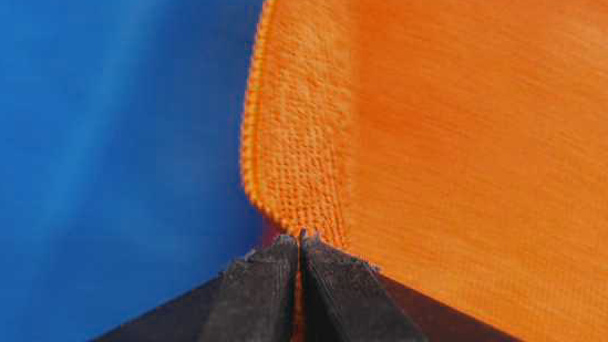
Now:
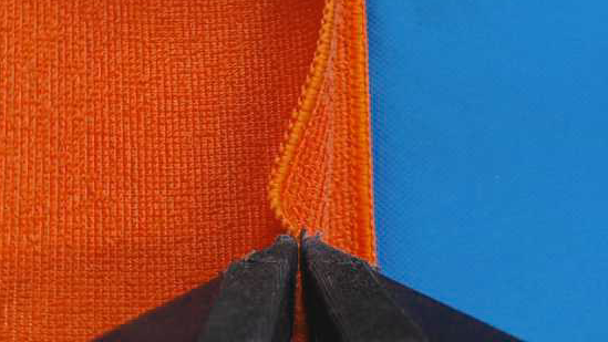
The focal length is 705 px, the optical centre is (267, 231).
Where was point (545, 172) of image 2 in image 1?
out of view
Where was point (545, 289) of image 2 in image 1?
out of view
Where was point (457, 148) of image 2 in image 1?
out of view
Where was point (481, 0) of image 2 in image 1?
out of view
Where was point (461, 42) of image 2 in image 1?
out of view
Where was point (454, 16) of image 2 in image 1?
out of view
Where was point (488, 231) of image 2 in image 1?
out of view
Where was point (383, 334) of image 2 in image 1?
on the gripper
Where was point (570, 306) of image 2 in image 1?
out of view
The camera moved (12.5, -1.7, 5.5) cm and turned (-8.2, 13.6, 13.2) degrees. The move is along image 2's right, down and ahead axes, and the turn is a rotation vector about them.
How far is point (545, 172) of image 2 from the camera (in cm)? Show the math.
Match in image 1: out of view, so can't triangulate
Depth ≈ 21.3 cm
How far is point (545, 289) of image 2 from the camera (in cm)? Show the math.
Match in image 1: out of view, so can't triangulate
Depth ≈ 20.6 cm
